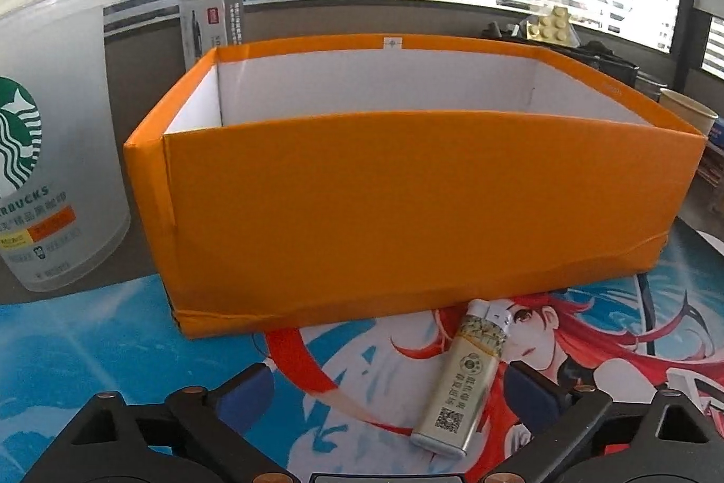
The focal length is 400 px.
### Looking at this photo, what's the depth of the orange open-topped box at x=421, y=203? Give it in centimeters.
Its depth is about 14.9 cm.

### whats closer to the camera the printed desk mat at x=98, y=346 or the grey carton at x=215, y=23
The closer one is the printed desk mat.

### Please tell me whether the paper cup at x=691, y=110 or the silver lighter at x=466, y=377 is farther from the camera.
The paper cup lies farther out.

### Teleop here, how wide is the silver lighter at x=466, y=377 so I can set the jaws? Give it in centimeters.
About 2.2 cm, judging by the image.

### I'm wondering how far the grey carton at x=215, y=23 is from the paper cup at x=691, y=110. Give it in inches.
It comes to 18.5 in.

